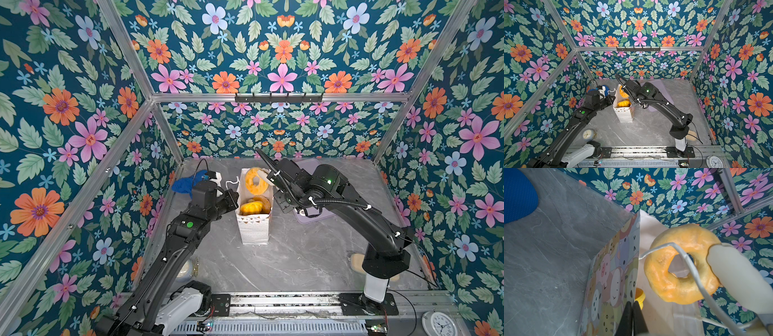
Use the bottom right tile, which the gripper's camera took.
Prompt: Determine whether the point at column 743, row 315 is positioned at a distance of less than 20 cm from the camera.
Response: nope

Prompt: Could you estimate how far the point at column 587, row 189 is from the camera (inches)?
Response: The point at column 587, row 189 appears at a camera distance of 16.9 in.

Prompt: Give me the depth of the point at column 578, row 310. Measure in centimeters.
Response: The distance between the lens and the point at column 578, row 310 is 27.3 cm.

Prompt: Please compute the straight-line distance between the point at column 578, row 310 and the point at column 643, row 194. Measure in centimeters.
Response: distance from the point at column 578, row 310 to the point at column 643, row 194 is roughly 54.3 cm

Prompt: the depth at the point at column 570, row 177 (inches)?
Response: Measured from the camera, the point at column 570, row 177 is 15.6 in away.

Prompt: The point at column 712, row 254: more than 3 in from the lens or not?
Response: yep

